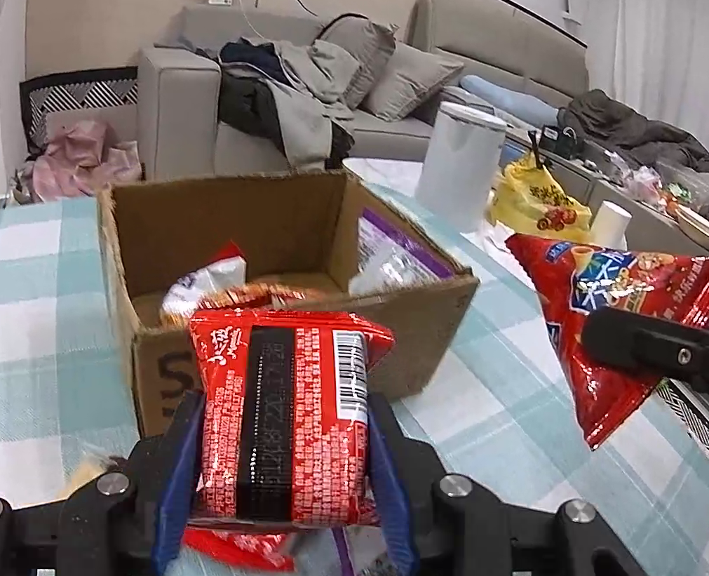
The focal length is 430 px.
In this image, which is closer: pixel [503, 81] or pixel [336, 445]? Pixel [336, 445] is closest.
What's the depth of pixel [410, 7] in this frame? Close to 2.56 metres.
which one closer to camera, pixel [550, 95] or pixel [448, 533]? Should be pixel [448, 533].
